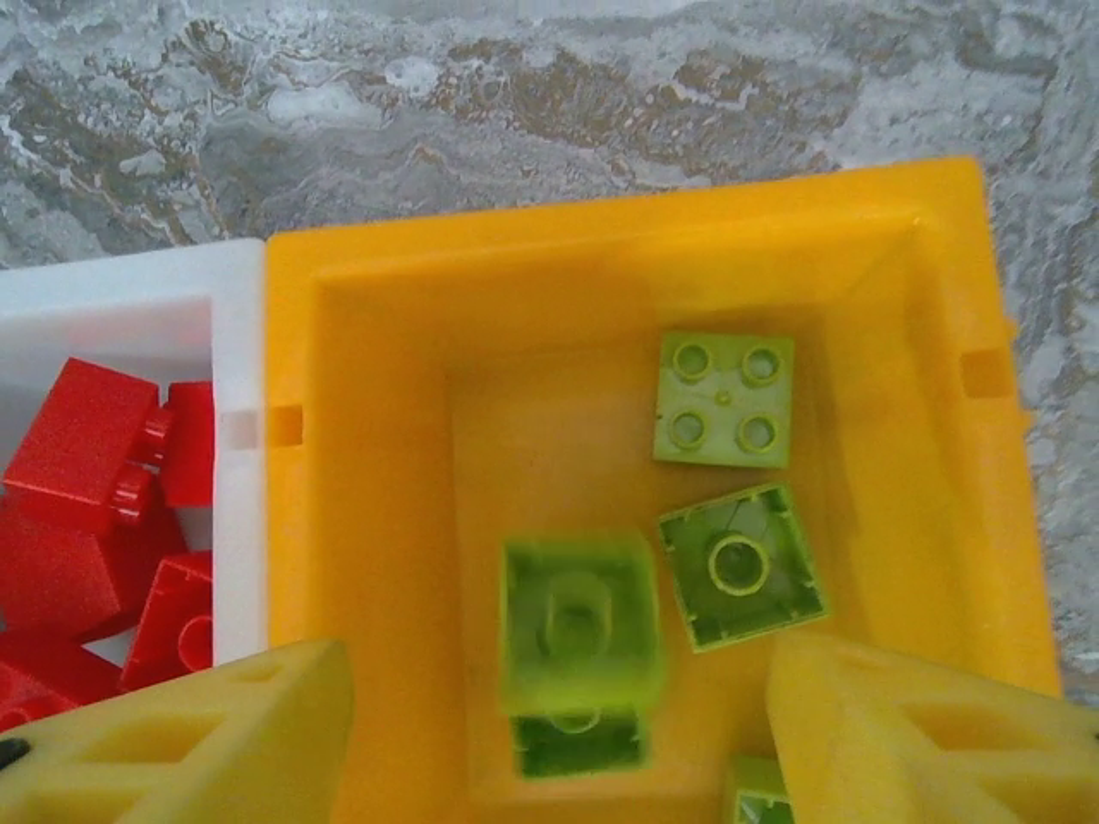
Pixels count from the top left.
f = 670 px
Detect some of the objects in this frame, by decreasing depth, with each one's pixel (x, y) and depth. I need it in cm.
1. yellow plastic bin: [442, 390]; 17.8 cm
2. red toy block: [79, 586]; 16.4 cm
3. red toy block: [186, 472]; 16.3 cm
4. green toy block: [723, 399]; 15.8 cm
5. green toy block: [740, 562]; 15.4 cm
6. green toy block: [595, 742]; 15.4 cm
7. green toy block: [581, 630]; 15.2 cm
8. red toy block: [174, 639]; 15.2 cm
9. red toy block: [79, 462]; 14.7 cm
10. red toy block: [42, 673]; 14.6 cm
11. white plastic bin: [165, 318]; 13.1 cm

